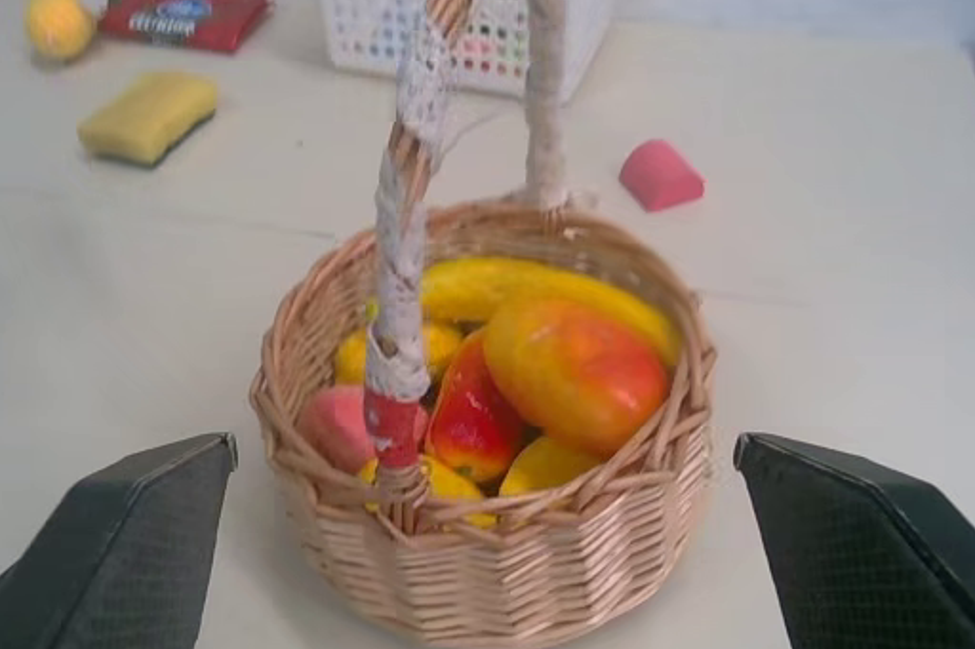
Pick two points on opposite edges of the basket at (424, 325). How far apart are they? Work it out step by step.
Physical span ≈ 17.5 cm
Opposite edges: (251, 397), (633, 240)
Span in the image = √((633 - 251)² + (397 - 240)²) = 413 px
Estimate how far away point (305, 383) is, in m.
0.323
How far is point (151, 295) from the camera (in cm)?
45.3
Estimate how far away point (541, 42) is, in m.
0.253
